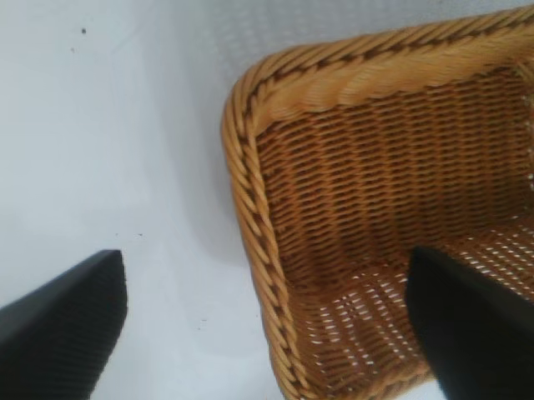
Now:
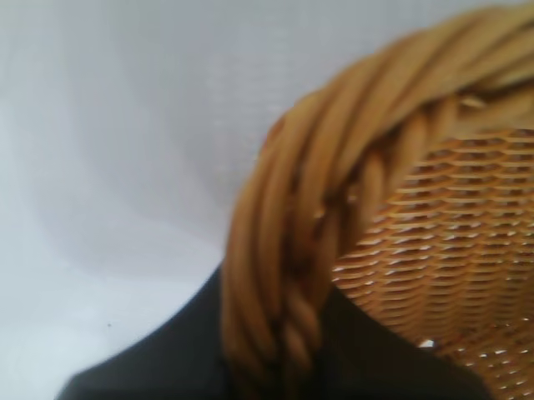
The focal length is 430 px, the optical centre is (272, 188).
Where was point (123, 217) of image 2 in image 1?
[182, 144]
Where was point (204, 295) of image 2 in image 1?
on the gripper
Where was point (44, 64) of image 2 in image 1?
[170, 18]
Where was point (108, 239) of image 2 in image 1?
[167, 158]
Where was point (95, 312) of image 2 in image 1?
[136, 217]
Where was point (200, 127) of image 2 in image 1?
hidden
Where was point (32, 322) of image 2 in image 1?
[86, 210]
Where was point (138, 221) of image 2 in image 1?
[192, 151]
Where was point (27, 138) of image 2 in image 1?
[140, 64]
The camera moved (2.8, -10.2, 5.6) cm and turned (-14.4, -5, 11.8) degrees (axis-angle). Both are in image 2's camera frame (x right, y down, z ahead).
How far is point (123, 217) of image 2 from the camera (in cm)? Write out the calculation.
Match in image 1: (182, 144)
Lens distortion: small
Corrected for the turn = (182, 144) rotated by (14.4, 5, -11.8) degrees = (198, 49)
Parallax in y = 49 - 217 = -168 px
Pixels from centre = 49 - 188 = -139 px
Depth = (focal length * move down - pixels from centre * move ahead) / parallax = (430 * (-10.2) - (-139) * 5.6) / (-168) = (-4386 - (-778.4)) / (-168) = -3607.6 / (-168) = 21.5 cm
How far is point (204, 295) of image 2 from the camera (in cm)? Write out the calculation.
Match in image 1: it moves with the camera, so can't triangulate
Depth ~ 9.1 cm
